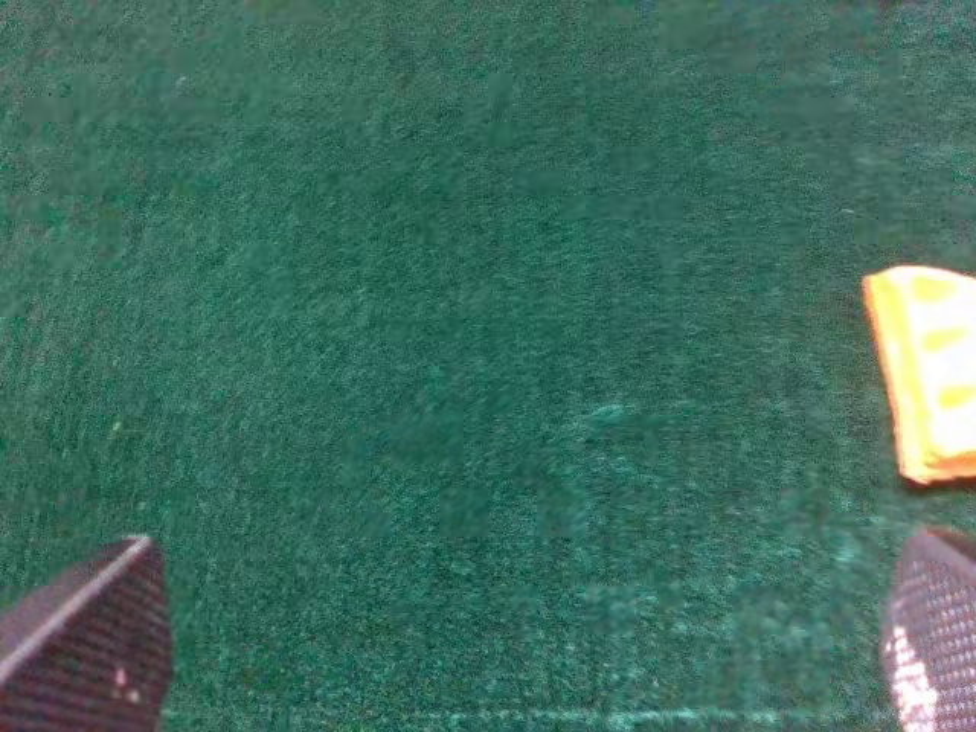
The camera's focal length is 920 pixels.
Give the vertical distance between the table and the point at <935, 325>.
33 mm
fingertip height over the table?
238 mm
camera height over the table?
365 mm
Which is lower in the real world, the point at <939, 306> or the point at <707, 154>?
the point at <707, 154>
